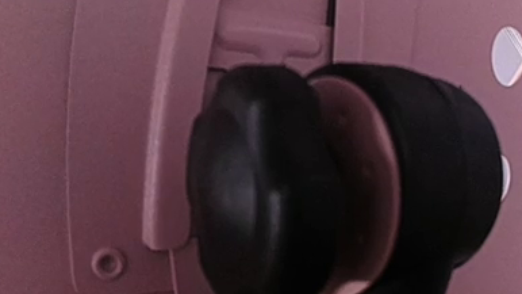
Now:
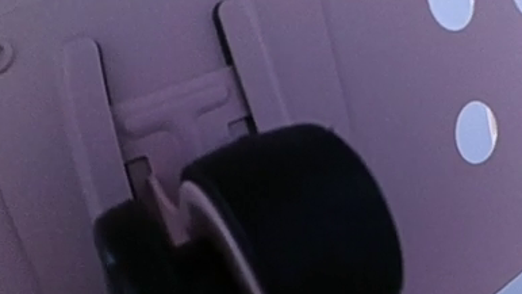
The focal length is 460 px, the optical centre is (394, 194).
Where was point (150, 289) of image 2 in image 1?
on the gripper
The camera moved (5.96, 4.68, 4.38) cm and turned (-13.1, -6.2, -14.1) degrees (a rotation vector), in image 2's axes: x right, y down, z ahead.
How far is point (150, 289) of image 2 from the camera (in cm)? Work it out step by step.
Match in image 1: it moves with the camera, so can't triangulate
Estimated depth ~ 5.3 cm
